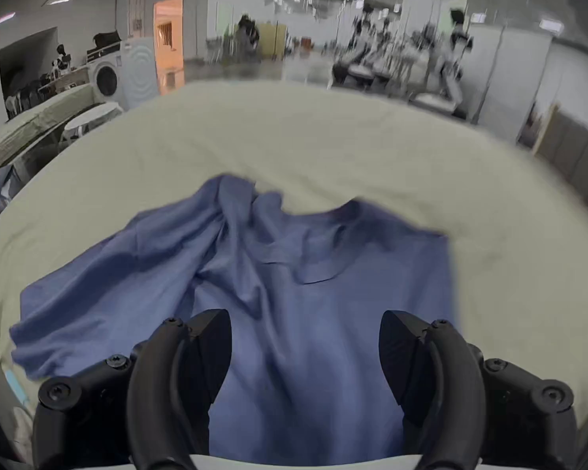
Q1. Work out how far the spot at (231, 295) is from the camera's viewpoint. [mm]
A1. around 163 mm

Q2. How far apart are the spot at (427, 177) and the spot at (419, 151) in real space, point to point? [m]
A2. around 0.12 m

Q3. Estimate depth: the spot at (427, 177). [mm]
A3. around 332 mm

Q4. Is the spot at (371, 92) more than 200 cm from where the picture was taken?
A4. yes

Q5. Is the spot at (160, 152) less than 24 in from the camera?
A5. yes

